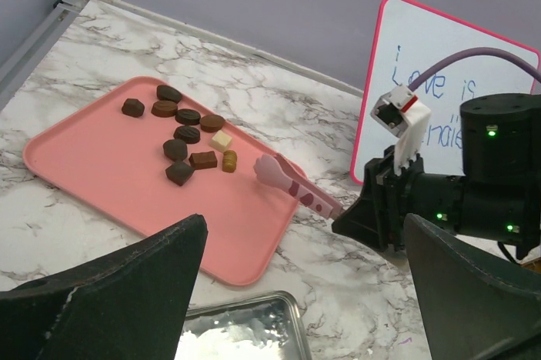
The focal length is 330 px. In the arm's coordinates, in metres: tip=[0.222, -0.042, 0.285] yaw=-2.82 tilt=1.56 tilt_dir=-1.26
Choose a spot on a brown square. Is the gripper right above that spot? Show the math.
Brown square: at (202, 159)
Spot straight below the gripper: (199, 352)
Offset right in the picture ~ -0.048 m
Offset up in the picture ~ 0.233 m
Picture right, in the arm's axes = (cos(yaw), sin(yaw)) = (cos(-2.82), sin(-2.82)) = (-0.949, -0.316)
Picture up, in the arm's axes = (-sin(yaw), cos(yaw)) = (0.316, -0.949)
Move = offset right * picture right + offset up * picture up = -0.048 * (-0.949, -0.316) + 0.233 * (0.316, -0.949) = (0.119, -0.206) m
New position = tip + move = (0.222, -0.042) + (0.119, -0.206) = (0.341, -0.248) m
Distance to move = sqrt(0.119**2 + (-0.206)**2) = 0.238 m
Lined up (within 0.02 m)? 0.238 >= 0.02, so no
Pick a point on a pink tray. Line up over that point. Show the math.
Pink tray: at (95, 155)
Spot straight below the gripper: (199, 352)
Offset right in the picture ~ -0.170 m
Offset up in the picture ~ 0.204 m
Picture right, in the arm's axes = (cos(yaw), sin(yaw)) = (cos(-2.82), sin(-2.82)) = (-0.949, -0.316)
Picture up, in the arm's axes = (-sin(yaw), cos(yaw)) = (0.316, -0.949)
Move = offset right * picture right + offset up * picture up = -0.170 * (-0.949, -0.316) + 0.204 * (0.316, -0.949) = (0.226, -0.140) m
New position = tip + move = (0.222, -0.042) + (0.226, -0.140) = (0.448, -0.182) m
Distance to move = sqrt(0.226**2 + (-0.140)**2) = 0.266 m
Lined up to begin with (within 0.02 m)? 0.266 >= 0.02, so no
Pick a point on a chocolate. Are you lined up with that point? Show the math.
Chocolate: at (186, 133)
Spot straight below the gripper: (199, 352)
Offset right in the picture ~ -0.079 m
Offset up in the picture ~ 0.270 m
Picture right, in the arm's axes = (cos(yaw), sin(yaw)) = (cos(-2.82), sin(-2.82)) = (-0.949, -0.316)
Picture up, in the arm's axes = (-sin(yaw), cos(yaw)) = (0.316, -0.949)
Move = offset right * picture right + offset up * picture up = -0.079 * (-0.949, -0.316) + 0.270 * (0.316, -0.949) = (0.160, -0.231) m
New position = tip + move = (0.222, -0.042) + (0.160, -0.231) = (0.382, -0.273) m
Distance to move = sqrt(0.160**2 + (-0.231)**2) = 0.281 m
Lined up (within 0.02 m)? 0.281 >= 0.02, so no
